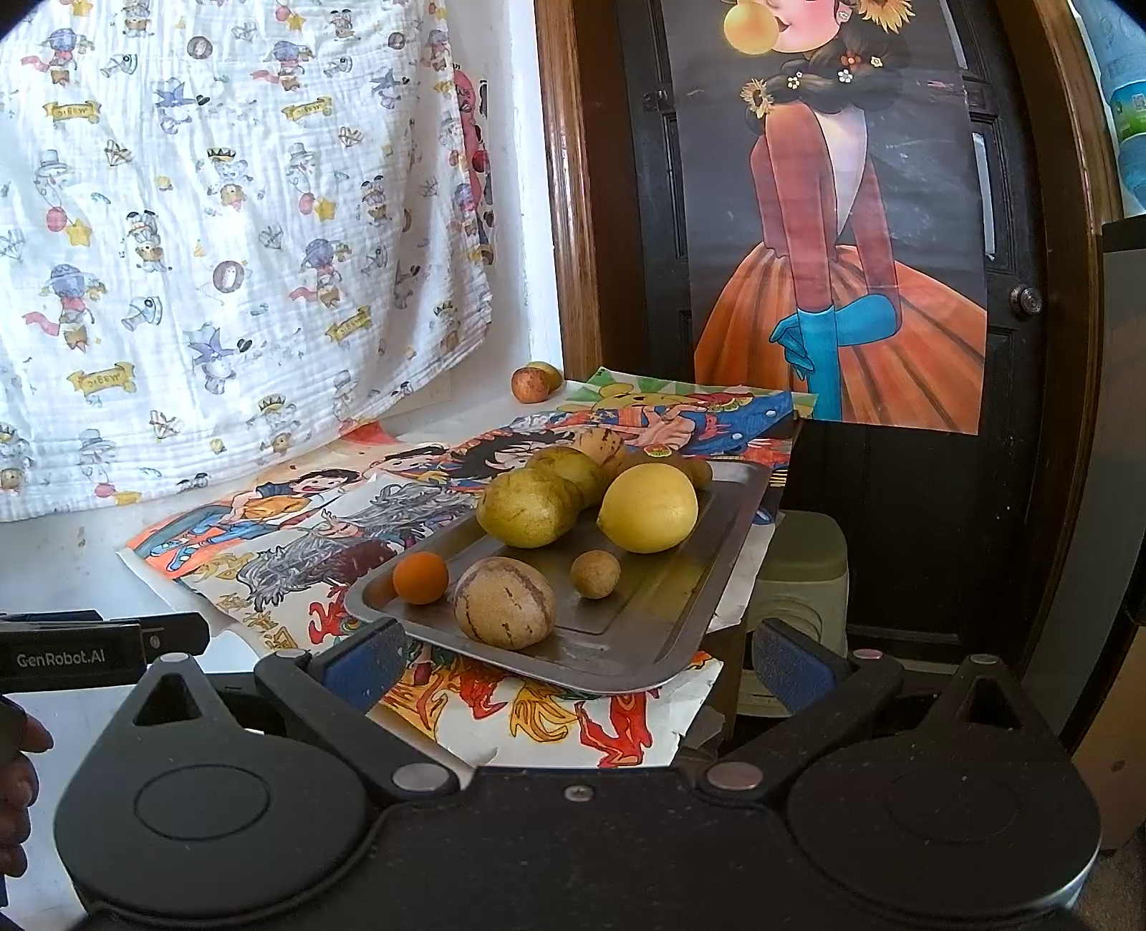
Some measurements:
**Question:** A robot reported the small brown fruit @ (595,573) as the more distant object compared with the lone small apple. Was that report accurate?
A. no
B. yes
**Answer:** A.

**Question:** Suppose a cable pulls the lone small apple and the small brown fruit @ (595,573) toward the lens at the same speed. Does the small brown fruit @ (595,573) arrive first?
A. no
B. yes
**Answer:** B.

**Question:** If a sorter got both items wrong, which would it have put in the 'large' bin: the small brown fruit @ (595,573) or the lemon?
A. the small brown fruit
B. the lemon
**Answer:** A.

